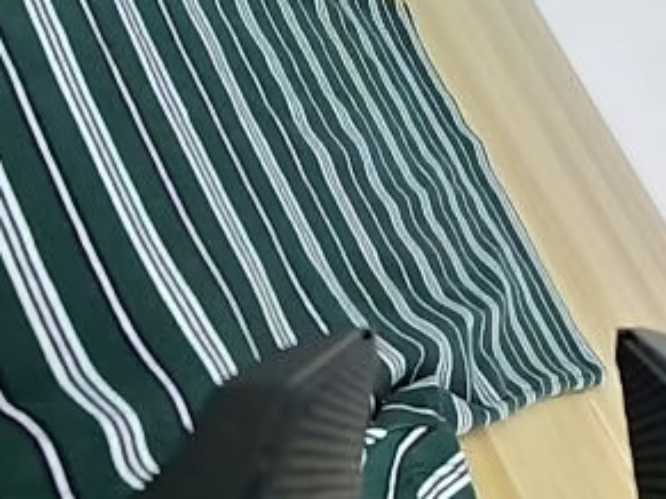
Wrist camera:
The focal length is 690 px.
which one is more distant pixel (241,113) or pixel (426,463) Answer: pixel (241,113)
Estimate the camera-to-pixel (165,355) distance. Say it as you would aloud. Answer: twenty centimetres
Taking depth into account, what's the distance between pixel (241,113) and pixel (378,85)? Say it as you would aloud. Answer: thirteen centimetres
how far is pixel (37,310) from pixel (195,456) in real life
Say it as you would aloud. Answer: twelve centimetres
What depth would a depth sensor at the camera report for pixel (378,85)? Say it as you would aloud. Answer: thirty-nine centimetres
